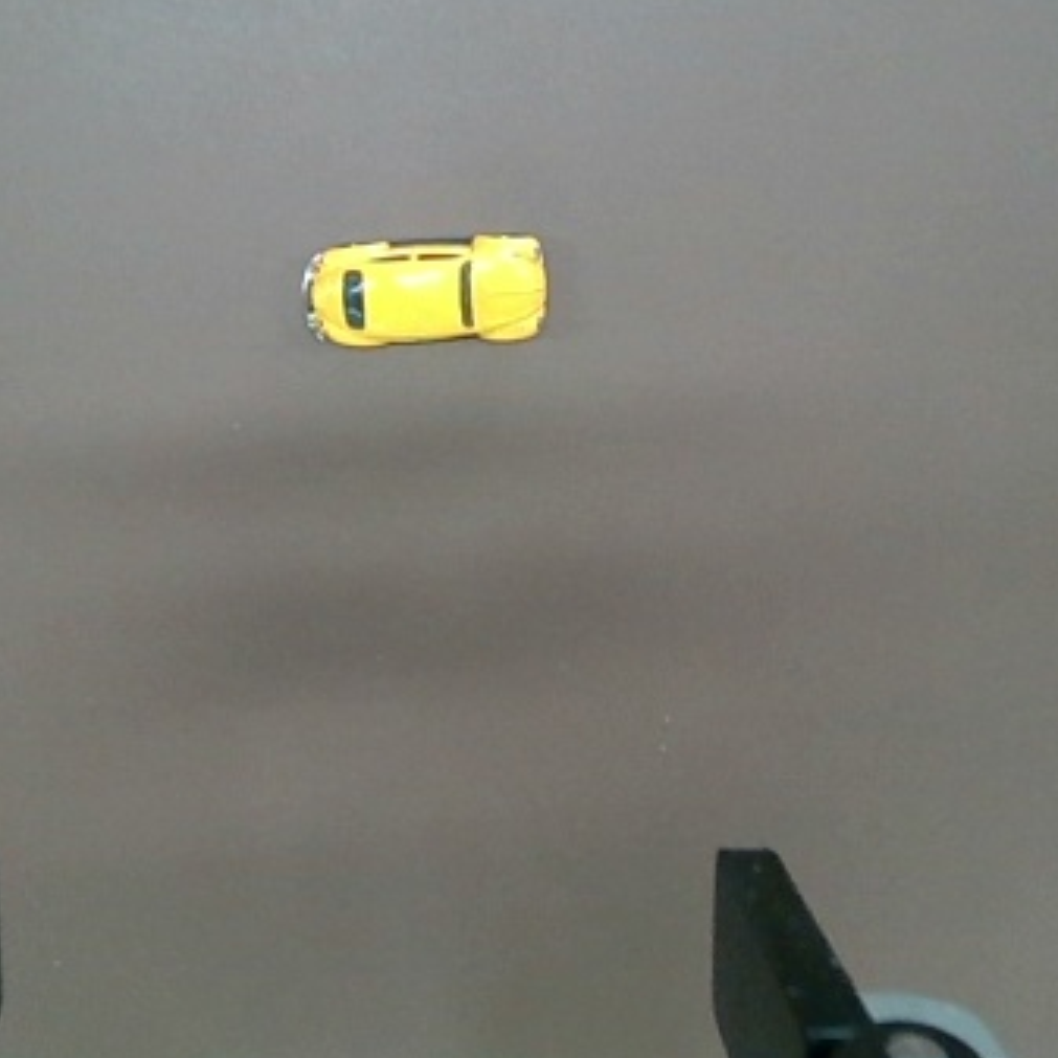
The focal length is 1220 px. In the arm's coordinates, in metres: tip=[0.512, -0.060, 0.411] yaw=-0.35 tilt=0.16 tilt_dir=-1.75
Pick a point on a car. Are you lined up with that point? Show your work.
Car: pixel (381, 293)
Where the gripper would land: (388, 339)
Error right in the picture ≈ -0.003 m
Error up in the picture ≈ 0.021 m
Picture right, in the arm's axes = (cos(yaw), sin(yaw)) = (cos(-0.35), sin(-0.35)) = (0.939, -0.343)
Picture up, in the arm's axes = (-sin(yaw), cos(yaw)) = (0.343, 0.939)
Move = error right * picture right + error up * picture up = -0.003 * (0.939, -0.343) + 0.021 * (0.343, 0.939) = (0.004, 0.021) m
Target = tip + move = (0.512, -0.060) + (0.004, 0.021) = (0.516, -0.039) m
Distance to move = sqrt(0.004^2 + 0.021^2) = 0.021 m
Lined up (within 0.02 m)? 0.021 >= 0.02, so no
